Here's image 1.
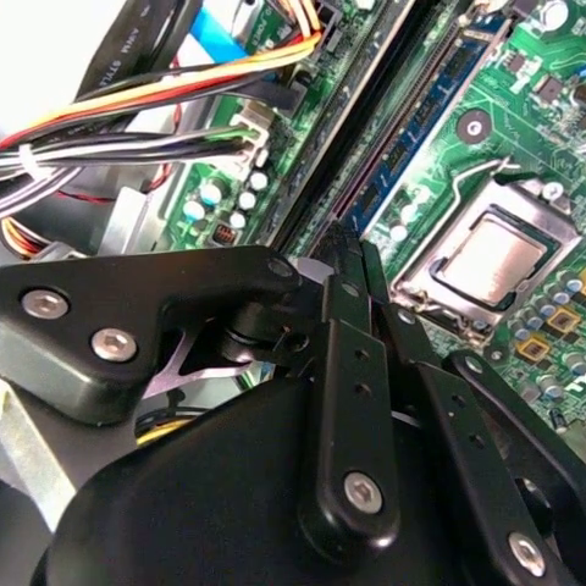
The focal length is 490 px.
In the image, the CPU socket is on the right.
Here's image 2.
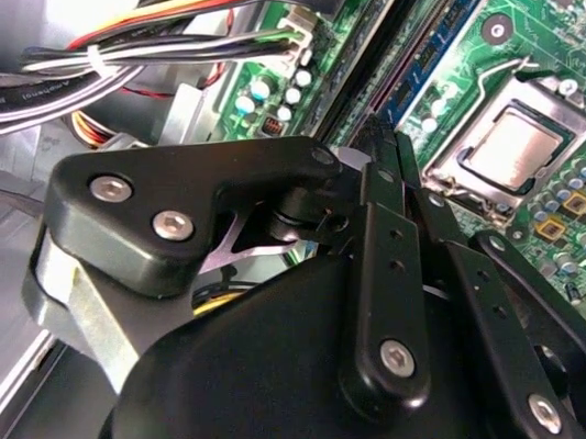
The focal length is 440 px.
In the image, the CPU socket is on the right.
